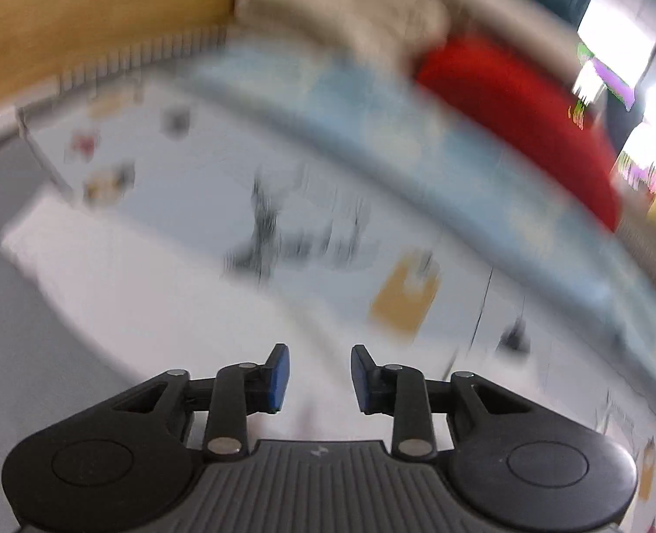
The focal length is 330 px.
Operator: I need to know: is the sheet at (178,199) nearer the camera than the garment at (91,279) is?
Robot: no
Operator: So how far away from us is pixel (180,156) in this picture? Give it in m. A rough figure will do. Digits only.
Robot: 0.42
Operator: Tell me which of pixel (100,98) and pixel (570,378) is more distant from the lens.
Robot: pixel (100,98)
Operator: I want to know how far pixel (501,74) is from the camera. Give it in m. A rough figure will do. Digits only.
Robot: 0.49
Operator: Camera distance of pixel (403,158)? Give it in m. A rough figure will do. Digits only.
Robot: 0.53
